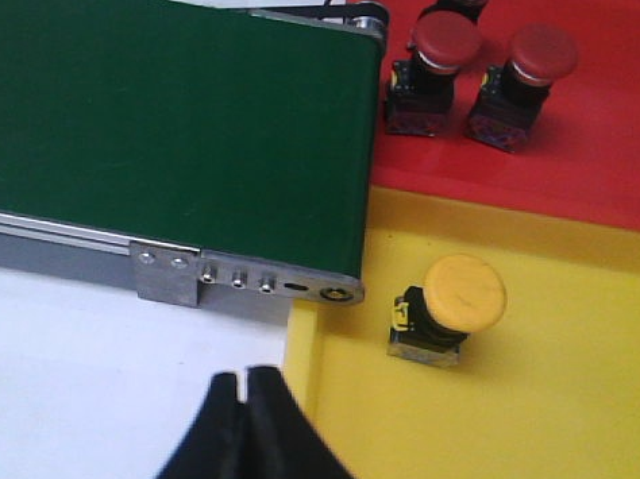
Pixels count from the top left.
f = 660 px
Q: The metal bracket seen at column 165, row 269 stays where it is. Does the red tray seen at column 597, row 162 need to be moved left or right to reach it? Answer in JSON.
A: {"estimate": "left"}
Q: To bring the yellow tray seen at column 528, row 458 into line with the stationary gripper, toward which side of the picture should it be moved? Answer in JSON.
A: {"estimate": "left"}
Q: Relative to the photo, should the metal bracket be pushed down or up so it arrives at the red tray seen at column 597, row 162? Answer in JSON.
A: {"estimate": "up"}
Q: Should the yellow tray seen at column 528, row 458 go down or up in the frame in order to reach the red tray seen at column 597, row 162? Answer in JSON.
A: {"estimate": "up"}
